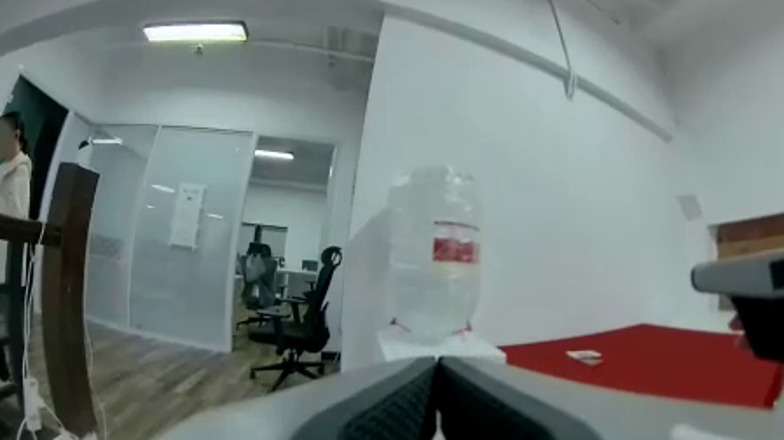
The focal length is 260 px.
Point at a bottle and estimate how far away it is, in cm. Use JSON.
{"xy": [433, 203], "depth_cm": 63.4}
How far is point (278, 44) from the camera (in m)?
1.93
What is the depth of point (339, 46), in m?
2.10
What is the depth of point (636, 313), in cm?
131.8
